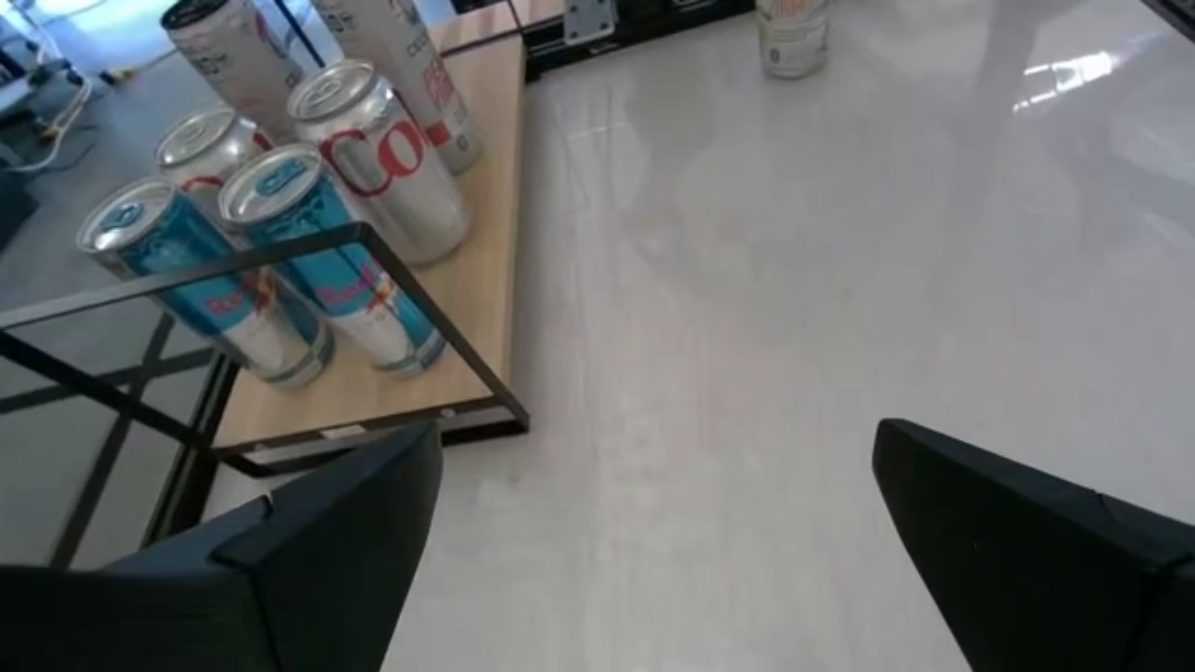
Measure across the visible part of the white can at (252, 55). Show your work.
Real span ~ 5.0 cm
Edges: (215, 88), (273, 38)
Apparent span = sqrt((273 - 215)**2 + (88 - 38)**2) = 77 px
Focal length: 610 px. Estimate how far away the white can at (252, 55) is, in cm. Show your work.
Depth = focal length * real span / apparent span = 610 * 5.0 / 77 = 39.6 cm
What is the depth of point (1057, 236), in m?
0.367
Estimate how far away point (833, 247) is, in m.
0.405
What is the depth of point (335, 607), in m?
0.073
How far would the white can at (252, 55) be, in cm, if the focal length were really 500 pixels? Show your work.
Depth = focal length * real span / apparent span = 500 * 5.0 / 77 = 32.5 cm
